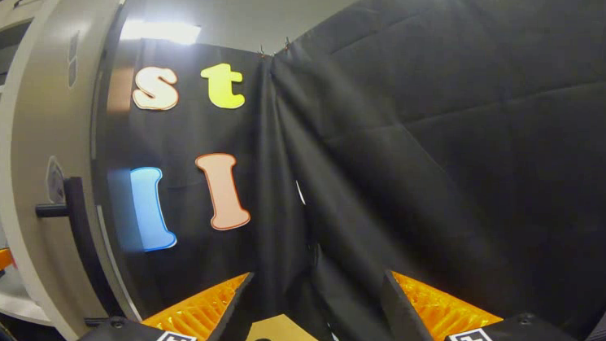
the spot at pixel column 328, row 154 vs the spot at pixel column 466, row 134 nearer:
The spot at pixel column 466, row 134.
measured distance the spot at pixel column 328, row 154 to the spot at pixel column 335, row 150:
0.06 meters.
the spot at pixel column 298, row 145 depth:
1.06 meters.
the spot at pixel column 402, row 13 distance from lens:
0.67 meters.
